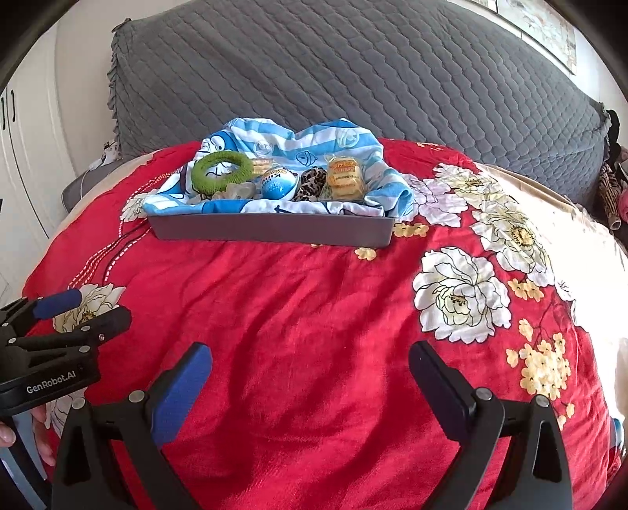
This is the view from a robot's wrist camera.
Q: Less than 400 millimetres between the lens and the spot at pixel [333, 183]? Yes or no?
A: Yes
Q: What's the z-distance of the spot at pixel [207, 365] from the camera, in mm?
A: Roughly 103 millimetres
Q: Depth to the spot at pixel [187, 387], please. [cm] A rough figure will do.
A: Roughly 8 centimetres
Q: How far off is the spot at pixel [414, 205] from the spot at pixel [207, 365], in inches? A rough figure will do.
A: Roughly 12 inches
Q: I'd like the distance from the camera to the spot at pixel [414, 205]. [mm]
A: Roughly 291 millimetres
